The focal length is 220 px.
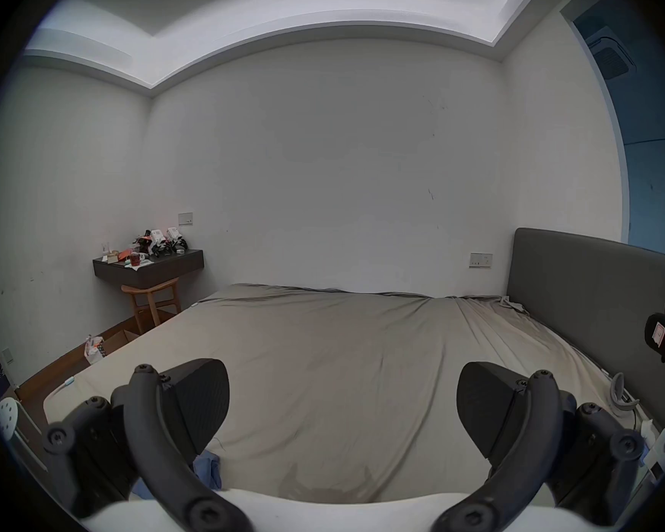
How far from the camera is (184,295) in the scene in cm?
165.1

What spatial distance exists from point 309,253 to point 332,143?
27.90 inches

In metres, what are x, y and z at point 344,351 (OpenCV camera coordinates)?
(0.043, 0.317, 0.758)

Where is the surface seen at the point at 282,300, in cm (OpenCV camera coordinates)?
(-29.2, 20.1, 122.1)

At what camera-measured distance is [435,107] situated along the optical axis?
1030 millimetres

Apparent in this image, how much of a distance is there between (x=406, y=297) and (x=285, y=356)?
2.843 ft

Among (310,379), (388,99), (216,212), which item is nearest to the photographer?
(310,379)

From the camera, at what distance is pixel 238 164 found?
1.31m

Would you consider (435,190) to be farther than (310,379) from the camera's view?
Yes

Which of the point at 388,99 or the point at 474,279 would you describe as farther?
the point at 474,279

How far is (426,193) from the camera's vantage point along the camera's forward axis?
1178 mm

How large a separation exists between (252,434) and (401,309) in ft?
3.08

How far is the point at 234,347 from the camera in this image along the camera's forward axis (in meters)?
0.75

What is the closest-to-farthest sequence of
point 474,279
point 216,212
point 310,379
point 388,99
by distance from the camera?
1. point 310,379
2. point 388,99
3. point 474,279
4. point 216,212

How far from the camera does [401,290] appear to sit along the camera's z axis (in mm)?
1339

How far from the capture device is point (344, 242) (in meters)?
1.32

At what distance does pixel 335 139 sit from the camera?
46.72 inches

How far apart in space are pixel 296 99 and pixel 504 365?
5.950 feet

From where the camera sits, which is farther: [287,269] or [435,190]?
[287,269]

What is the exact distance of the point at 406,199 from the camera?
3.957 ft

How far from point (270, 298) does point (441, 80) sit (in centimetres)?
182.3

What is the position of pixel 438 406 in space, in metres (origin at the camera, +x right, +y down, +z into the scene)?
(0.285, 0.391, 0.465)

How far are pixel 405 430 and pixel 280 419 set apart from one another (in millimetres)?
309
